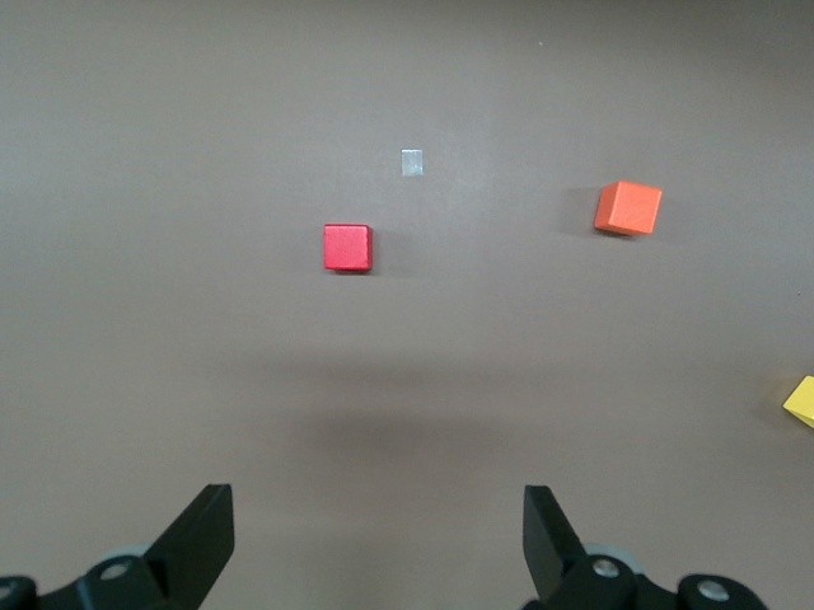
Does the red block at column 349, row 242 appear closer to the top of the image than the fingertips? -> Yes.
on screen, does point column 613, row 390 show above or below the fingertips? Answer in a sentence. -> In the photo, point column 613, row 390 is above the fingertips.
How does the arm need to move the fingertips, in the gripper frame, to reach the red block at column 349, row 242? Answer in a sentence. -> Go 6 cm left, 10 cm up and 38 cm forward.
